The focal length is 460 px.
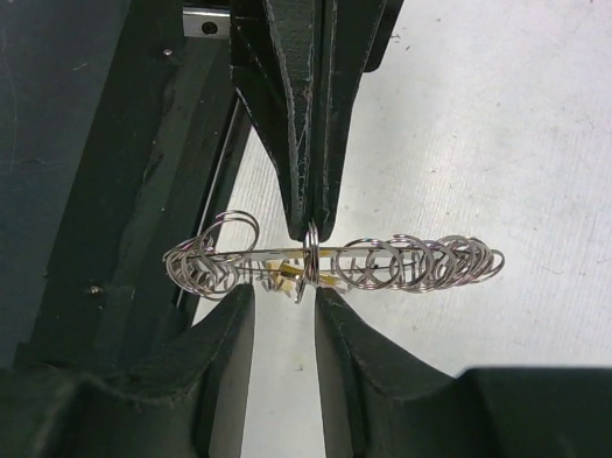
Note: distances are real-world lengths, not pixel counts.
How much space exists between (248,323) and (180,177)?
33.4 cm

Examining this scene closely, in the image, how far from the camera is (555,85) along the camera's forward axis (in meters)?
0.414

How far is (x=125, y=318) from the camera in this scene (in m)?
0.424

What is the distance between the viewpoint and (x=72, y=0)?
47.3cm

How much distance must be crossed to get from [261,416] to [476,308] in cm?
21.0

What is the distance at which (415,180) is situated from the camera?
415 millimetres

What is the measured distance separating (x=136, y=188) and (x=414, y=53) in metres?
0.291

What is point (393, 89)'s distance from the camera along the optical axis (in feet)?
1.404

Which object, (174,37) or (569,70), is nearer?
(569,70)

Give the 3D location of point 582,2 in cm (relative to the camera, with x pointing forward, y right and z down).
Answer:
(42.2, 24.9, -20.4)

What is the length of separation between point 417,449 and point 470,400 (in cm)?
1.5

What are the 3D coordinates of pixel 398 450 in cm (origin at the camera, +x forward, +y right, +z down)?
(5.1, 1.0, 2.5)

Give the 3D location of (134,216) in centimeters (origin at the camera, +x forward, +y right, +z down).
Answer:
(43.5, -16.4, -1.2)

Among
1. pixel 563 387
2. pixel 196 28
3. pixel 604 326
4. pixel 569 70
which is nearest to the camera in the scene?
pixel 563 387

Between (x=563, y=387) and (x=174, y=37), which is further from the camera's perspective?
(x=174, y=37)

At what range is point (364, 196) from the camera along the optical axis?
41.8cm

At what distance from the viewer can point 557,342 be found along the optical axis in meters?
0.386

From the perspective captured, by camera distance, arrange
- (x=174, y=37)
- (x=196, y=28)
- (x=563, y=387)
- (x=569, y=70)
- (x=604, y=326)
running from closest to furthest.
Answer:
1. (x=563, y=387)
2. (x=196, y=28)
3. (x=604, y=326)
4. (x=569, y=70)
5. (x=174, y=37)

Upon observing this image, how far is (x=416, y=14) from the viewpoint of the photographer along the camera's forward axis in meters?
0.435

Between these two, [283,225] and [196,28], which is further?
[283,225]

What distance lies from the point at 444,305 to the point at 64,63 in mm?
442

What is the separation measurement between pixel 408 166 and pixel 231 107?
0.176m

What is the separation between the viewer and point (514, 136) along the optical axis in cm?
41.2
